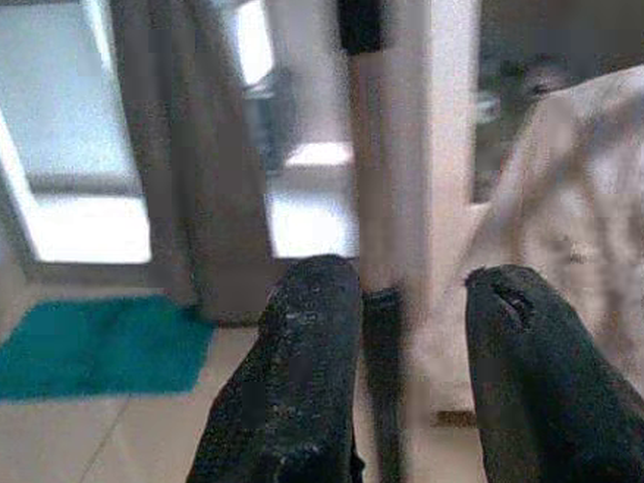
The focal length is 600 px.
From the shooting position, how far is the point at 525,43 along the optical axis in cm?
79.1

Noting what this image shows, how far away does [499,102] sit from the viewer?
84.1cm

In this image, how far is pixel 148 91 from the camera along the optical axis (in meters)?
1.040

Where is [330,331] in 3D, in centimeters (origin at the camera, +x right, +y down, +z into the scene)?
(0.1, 1.1, 7.5)

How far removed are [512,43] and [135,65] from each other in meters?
0.611

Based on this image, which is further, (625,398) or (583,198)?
(583,198)

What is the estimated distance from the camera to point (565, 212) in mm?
345

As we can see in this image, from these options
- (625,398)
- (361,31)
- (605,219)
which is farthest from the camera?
(605,219)

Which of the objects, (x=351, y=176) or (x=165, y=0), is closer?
(x=351, y=176)

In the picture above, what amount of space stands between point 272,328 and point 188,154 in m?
1.040

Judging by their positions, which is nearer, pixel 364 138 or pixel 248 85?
pixel 364 138

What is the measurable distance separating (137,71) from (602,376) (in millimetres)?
1062

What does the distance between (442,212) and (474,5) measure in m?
0.283

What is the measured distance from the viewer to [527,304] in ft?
0.258

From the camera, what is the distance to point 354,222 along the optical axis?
0.940 feet

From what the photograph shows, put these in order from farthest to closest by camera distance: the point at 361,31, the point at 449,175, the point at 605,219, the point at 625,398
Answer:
the point at 449,175 → the point at 605,219 → the point at 361,31 → the point at 625,398

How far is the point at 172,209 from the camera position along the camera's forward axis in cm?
114.5

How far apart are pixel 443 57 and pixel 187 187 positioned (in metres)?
0.545

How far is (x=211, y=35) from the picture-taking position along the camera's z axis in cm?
99.2

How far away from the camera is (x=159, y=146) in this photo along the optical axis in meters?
1.083

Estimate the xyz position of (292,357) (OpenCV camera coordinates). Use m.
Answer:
(-0.003, 0.013, 0.070)

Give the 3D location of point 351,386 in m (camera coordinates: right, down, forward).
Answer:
(0.003, 0.017, 0.069)

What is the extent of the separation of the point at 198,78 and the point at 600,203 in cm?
82.1
